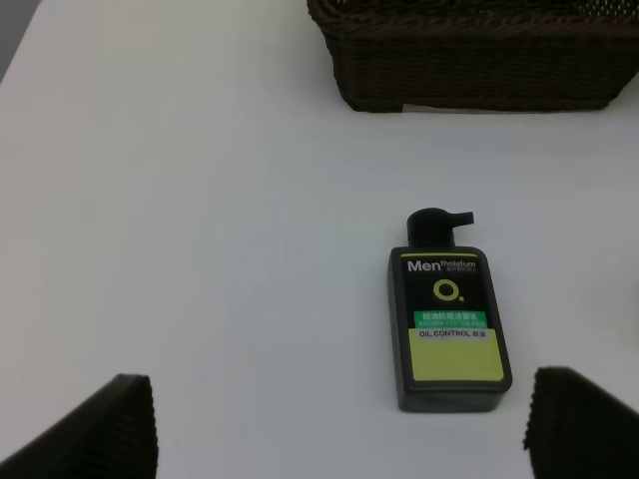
Q: Estimate the true distance between the spot at pixel [57, 100] and the spot at pixel [595, 224]. A rough figure will do.
A: 47 cm.
Q: does the spot at pixel [595, 224] exceed 30 cm in distance from the camera
A: Yes.
Q: Which is the more distant of the spot at pixel [57, 100] and the spot at pixel [401, 442]?
A: The spot at pixel [57, 100].
Q: How far is the spot at pixel [85, 270] from the spot at pixel [368, 158]? A rough figure will do.
A: 24 cm.
Q: From where the camera is, is the spot at pixel [194, 125] the more distant one compared to the spot at pixel [85, 270]?
A: Yes.
Q: What's the difference between how far the spot at pixel [368, 158] is and how far the spot at pixel [404, 292] is from the camera? A rough figure will do.
A: 12 cm.
